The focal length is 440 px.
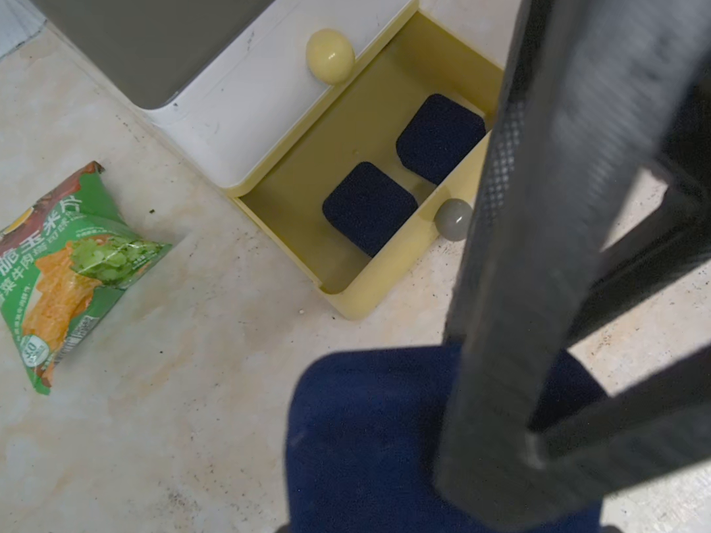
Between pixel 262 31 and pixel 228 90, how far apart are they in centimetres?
3.5

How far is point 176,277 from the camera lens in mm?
381

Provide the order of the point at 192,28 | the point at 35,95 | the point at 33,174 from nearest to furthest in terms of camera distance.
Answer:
the point at 192,28 → the point at 33,174 → the point at 35,95

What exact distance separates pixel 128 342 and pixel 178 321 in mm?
41

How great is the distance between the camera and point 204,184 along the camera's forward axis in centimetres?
40.3

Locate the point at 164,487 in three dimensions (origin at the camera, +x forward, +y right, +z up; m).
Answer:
(0.331, -0.129, -0.146)

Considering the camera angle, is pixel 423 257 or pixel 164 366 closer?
pixel 423 257

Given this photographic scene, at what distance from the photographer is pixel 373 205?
32.4cm

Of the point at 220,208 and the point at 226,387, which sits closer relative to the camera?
the point at 226,387

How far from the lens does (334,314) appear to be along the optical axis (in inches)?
13.39

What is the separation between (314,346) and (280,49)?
0.608 ft

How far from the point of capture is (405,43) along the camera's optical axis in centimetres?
35.9

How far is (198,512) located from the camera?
319 millimetres

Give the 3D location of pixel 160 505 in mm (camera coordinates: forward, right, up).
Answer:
(328, -131, -156)

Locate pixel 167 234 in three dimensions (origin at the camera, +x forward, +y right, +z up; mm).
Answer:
(395, -148, 23)

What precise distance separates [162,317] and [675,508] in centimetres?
38.7

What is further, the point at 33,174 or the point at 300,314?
the point at 33,174

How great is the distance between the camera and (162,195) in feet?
1.34

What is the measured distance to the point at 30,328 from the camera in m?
0.34

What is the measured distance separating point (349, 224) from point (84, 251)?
0.18 metres

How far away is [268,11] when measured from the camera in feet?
0.82

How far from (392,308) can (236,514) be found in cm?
16.8

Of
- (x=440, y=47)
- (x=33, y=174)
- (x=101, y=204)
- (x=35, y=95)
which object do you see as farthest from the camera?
(x=35, y=95)
